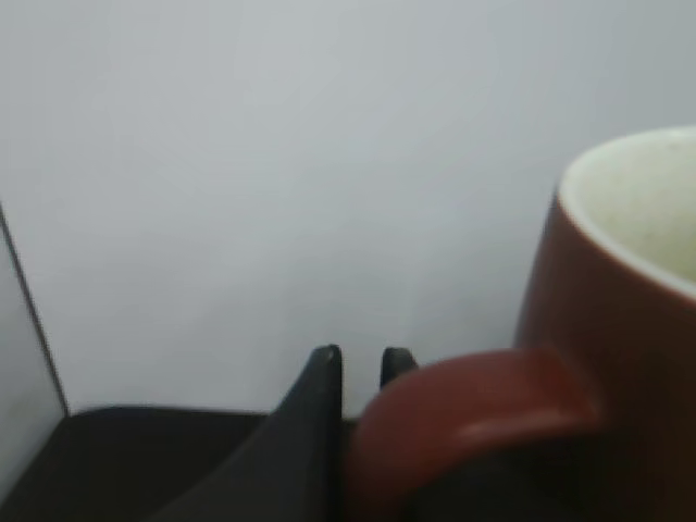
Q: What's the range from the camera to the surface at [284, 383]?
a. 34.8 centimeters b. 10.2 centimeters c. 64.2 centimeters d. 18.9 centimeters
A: a.
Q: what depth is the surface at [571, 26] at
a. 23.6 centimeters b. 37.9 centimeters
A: a.
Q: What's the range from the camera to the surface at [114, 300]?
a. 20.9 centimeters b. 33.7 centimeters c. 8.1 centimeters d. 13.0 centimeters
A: b.
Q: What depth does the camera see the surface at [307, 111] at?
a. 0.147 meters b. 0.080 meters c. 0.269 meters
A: c.
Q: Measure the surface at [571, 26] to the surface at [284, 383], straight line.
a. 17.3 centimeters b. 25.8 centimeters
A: b.
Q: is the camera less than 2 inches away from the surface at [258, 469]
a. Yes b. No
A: b.
